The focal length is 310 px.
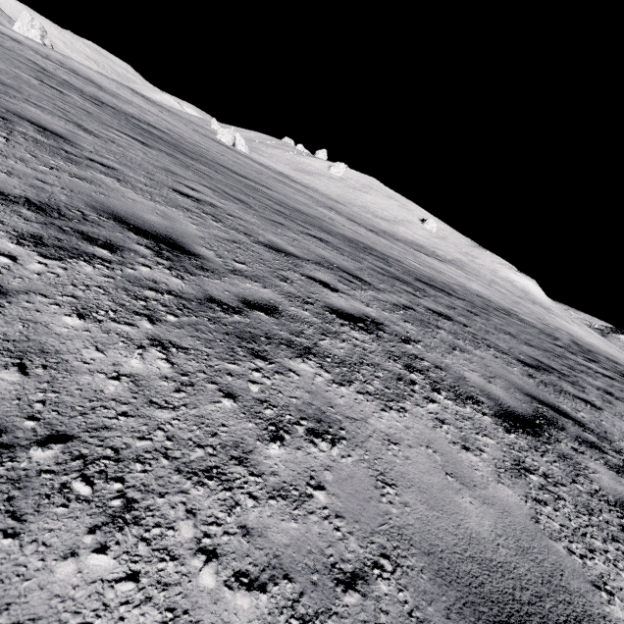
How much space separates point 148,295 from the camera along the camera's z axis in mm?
2177

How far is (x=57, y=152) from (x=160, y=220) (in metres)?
2.00

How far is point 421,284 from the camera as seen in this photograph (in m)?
11.2

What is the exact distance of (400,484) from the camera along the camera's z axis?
66.7 inches

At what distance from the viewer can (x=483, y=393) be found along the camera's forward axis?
12.1 ft

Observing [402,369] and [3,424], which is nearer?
[3,424]

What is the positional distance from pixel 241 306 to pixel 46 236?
1.45 meters

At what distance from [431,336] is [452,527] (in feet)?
12.1

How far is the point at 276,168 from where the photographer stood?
52.6 meters

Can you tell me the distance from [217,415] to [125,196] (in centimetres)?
367

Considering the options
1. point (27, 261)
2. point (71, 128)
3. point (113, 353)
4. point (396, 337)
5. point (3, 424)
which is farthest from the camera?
point (71, 128)

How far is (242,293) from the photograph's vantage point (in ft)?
9.81

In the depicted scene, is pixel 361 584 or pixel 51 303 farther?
pixel 51 303

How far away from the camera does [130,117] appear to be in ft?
56.5

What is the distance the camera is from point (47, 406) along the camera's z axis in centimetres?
117

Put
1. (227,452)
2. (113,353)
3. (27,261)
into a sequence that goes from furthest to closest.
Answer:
(27,261), (113,353), (227,452)

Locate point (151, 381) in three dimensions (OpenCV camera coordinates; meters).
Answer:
(-0.77, 0.33, 1.51)

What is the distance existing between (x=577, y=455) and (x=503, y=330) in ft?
26.1

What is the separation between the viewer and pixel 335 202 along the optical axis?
47184 mm

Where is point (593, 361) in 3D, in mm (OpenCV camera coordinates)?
(14719, 2591, 16407)

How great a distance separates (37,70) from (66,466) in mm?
22659

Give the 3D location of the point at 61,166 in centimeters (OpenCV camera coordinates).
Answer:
(-305, -178, 383)
